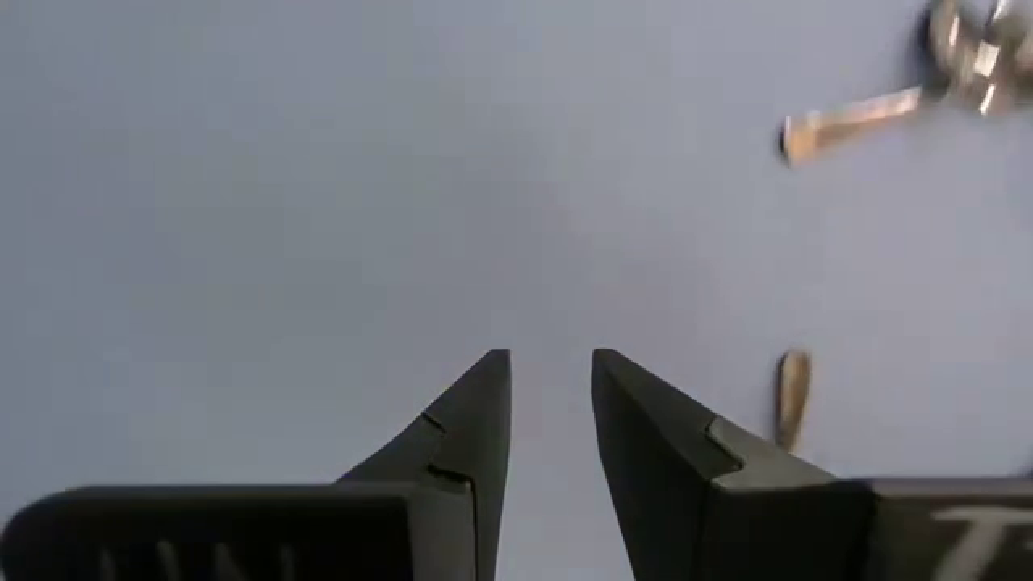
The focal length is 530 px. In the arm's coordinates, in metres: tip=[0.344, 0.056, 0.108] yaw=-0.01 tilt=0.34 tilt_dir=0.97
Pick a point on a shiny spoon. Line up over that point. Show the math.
Shiny spoon: at (980, 54)
Spot straight below the gripper: (487, 312)
Offset right in the picture ≈ 0.263 m
Offset up in the picture ≈ 0.131 m
Picture right, in the arm's axes = (cos(yaw), sin(yaw)) = (cos(-0.01), sin(-0.01)) = (1.000, -0.010)
Picture up, in the arm's axes = (-sin(yaw), cos(yaw)) = (0.010, 1.000)
Move = offset right × picture right + offset up × picture up = 0.263 × (1.000, -0.010) + 0.131 × (0.010, 1.000) = (0.264, 0.128) m
Goal = tip + move = (0.344, 0.056) + (0.264, 0.128) = (0.608, 0.184) m
Distance to move = √(0.264² + 0.128²) = 0.293 m
Lined up before moving (within 0.02 m)? 0.293 ≥ 0.02, so no
